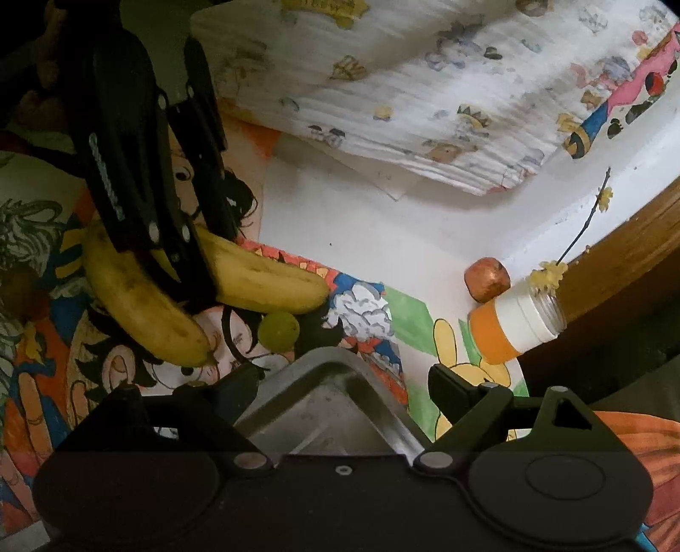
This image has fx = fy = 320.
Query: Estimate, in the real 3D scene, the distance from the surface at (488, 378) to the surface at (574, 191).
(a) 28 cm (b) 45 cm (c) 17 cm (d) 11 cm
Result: a
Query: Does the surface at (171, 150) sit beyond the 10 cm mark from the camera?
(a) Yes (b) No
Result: a
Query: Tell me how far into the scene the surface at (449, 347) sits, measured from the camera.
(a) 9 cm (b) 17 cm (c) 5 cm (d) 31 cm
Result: d
